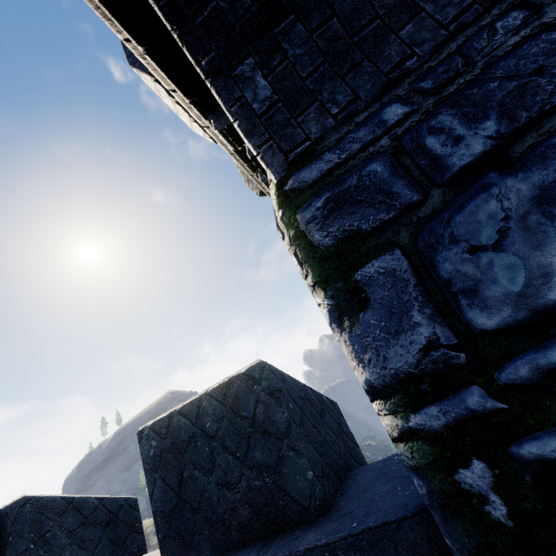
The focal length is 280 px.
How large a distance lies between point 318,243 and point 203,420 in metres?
1.59

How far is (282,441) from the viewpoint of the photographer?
1811mm

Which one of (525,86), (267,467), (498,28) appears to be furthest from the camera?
(267,467)

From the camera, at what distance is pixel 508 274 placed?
110 cm

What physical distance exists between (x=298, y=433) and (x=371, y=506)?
1.84 feet

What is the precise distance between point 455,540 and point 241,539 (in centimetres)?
136

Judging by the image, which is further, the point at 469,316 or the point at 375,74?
the point at 375,74

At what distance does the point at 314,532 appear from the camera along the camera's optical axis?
148 cm

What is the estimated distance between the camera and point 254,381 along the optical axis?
199 cm

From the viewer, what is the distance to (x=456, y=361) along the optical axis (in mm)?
1108

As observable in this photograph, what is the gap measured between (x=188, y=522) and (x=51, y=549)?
2012 mm

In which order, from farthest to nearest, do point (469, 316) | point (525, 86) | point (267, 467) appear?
point (267, 467), point (525, 86), point (469, 316)

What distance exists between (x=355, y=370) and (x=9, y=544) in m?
3.87

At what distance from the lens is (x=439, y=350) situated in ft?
3.75

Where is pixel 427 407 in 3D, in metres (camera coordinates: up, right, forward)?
(-0.52, 0.60, 1.12)

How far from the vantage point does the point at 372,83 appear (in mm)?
1546

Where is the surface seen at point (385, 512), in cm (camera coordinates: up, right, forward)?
(-113, 52, 134)

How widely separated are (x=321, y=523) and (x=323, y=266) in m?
1.43

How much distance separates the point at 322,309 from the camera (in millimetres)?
1476

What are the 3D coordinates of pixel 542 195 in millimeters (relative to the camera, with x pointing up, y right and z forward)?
(332, 1058, 1112)

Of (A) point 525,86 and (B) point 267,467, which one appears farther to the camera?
(B) point 267,467

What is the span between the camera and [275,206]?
171 centimetres
